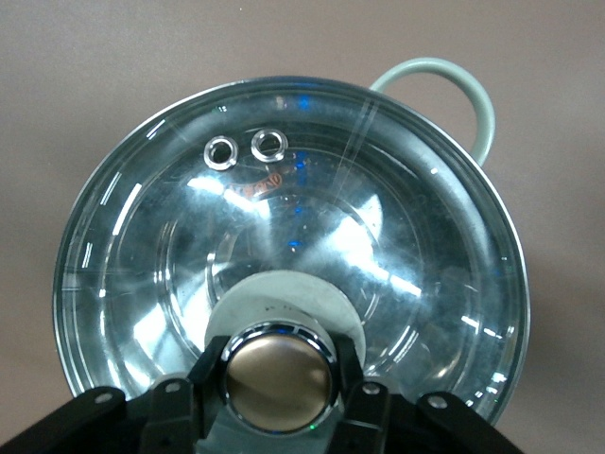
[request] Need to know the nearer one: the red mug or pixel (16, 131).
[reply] I'd need a view that shows the red mug, and this one doesn't.
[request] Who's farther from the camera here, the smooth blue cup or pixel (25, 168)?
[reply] I can't answer that: there isn't a smooth blue cup in the photo.
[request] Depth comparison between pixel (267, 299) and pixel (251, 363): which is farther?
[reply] Pixel (267, 299) lies farther out.
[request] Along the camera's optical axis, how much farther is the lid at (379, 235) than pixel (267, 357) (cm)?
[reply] My estimate is 7.1 centimeters.
